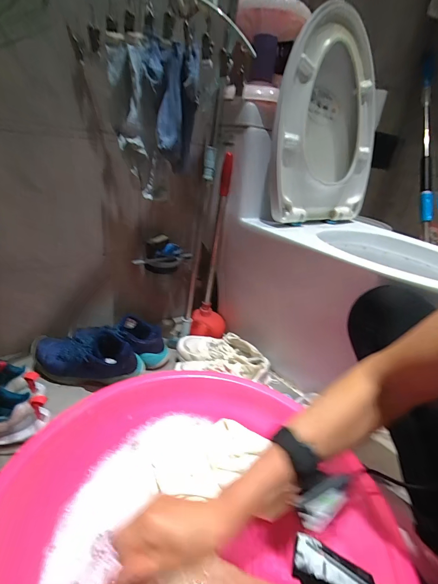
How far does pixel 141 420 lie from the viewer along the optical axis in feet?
1.820

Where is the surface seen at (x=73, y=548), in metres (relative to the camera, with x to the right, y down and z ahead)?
(-0.198, 0.350, 0.410)

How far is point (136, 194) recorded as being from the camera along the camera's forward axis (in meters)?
0.733

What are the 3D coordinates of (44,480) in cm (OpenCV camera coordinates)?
(-24.8, 26.9, 42.8)

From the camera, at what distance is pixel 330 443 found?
33.8 cm

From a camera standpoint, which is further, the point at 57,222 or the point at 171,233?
the point at 171,233

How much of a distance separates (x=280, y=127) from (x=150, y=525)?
2.529 ft

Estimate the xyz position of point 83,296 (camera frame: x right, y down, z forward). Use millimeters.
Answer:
(-374, 13, 832)

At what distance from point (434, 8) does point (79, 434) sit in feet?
5.664

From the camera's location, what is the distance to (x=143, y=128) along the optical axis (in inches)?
24.11

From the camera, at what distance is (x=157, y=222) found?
0.853 metres

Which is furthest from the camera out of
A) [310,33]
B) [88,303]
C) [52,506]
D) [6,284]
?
[88,303]

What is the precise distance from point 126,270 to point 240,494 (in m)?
0.693

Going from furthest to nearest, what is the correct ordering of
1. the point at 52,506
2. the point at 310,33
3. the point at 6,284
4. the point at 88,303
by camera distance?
the point at 88,303 > the point at 6,284 > the point at 310,33 > the point at 52,506

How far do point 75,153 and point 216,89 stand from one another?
350mm

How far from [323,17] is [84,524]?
106.4 centimetres

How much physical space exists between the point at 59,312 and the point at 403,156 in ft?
5.158

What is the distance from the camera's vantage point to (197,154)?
89.9 cm

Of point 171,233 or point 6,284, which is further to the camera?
point 171,233

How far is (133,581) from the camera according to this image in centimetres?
28.7

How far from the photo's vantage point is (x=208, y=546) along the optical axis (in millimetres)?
301

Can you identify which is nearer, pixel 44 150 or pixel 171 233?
pixel 44 150

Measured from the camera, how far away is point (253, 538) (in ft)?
1.330
